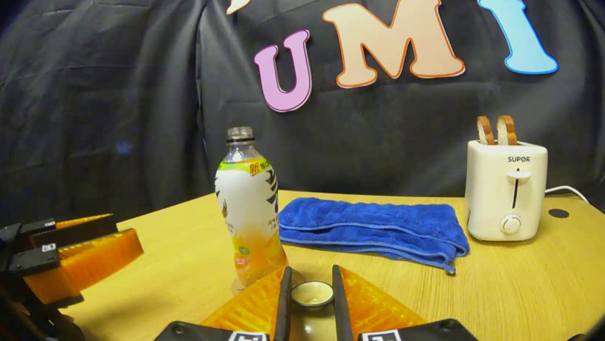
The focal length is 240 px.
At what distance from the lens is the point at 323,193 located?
0.762 m

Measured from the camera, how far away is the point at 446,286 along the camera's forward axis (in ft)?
0.694

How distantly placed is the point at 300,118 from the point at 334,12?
46.9 cm

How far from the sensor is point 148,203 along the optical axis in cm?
101.1

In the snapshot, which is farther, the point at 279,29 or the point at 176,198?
the point at 176,198

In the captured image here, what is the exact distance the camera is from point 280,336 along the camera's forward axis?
0.070 metres

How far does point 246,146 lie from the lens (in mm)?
221

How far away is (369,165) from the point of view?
2.345ft

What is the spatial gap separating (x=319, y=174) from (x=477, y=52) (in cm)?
69.4

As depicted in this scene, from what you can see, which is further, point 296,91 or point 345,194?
point 296,91

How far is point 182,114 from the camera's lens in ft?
3.745

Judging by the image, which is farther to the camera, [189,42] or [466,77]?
[189,42]

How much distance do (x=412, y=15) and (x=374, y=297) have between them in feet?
2.560

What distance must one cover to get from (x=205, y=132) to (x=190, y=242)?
951mm

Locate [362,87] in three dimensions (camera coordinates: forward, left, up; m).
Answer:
(0.665, -0.183, 0.289)

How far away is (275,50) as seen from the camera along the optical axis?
83.8 centimetres

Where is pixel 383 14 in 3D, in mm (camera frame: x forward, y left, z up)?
(551, -248, 561)
